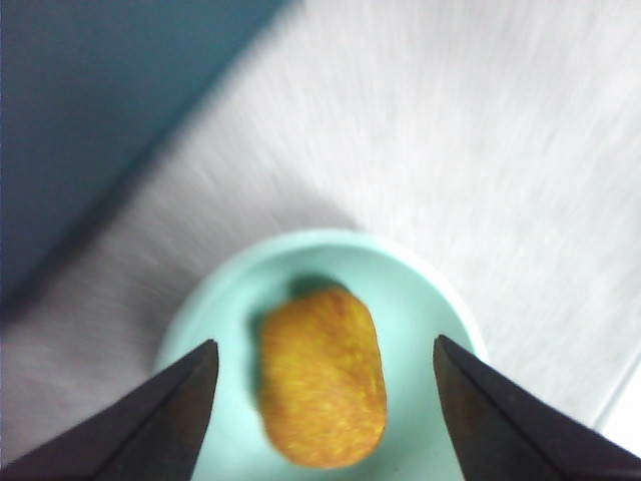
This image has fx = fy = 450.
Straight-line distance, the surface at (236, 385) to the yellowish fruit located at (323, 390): 5.5 cm.
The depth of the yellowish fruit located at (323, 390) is 17.0 cm.
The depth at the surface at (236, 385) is 20.7 cm.
